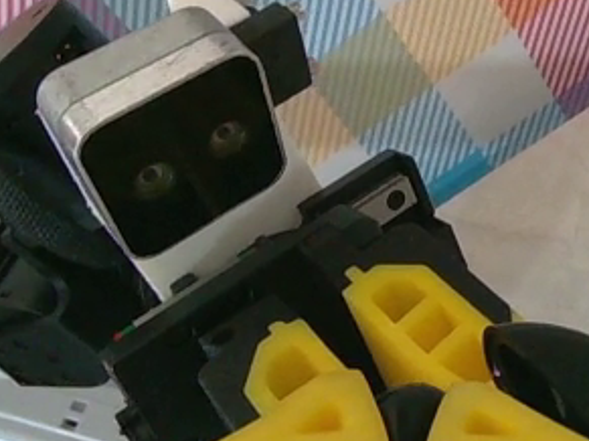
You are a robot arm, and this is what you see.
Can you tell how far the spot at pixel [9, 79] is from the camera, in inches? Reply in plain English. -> The spot at pixel [9, 79] is at a depth of 9.5 in.
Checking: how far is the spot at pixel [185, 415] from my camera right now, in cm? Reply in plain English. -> The spot at pixel [185, 415] sits 20.1 cm from the camera.
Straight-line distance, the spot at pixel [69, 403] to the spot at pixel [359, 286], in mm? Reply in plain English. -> Measured in 3D, the distance from the spot at pixel [69, 403] to the spot at pixel [359, 286] is 319 mm.
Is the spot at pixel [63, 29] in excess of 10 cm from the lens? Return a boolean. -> true
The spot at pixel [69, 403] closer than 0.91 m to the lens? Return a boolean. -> true
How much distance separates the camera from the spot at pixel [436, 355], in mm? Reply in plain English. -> The depth of the spot at pixel [436, 355] is 167 mm.
